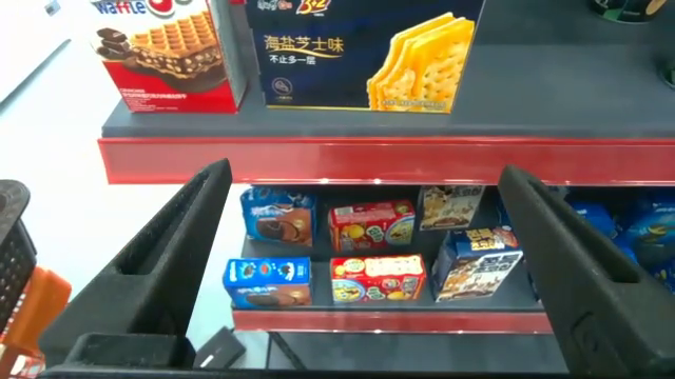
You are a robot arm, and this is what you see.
Q: Camera distance of the spot at pixel column 592, row 76? Answer in cm. Round it.
A: about 33 centimeters
Q: What's the camera depth reading for the spot at pixel column 622, row 40? Answer in cm. Round it.
A: about 38 centimeters
Q: Does the spot at pixel column 316, row 150 lie farther from the camera than the spot at pixel column 75, row 225?
A: no
Q: If you measured from the camera, would the spot at pixel column 82, row 236 or the spot at pixel column 355, row 216 be closer?
A: the spot at pixel column 355, row 216
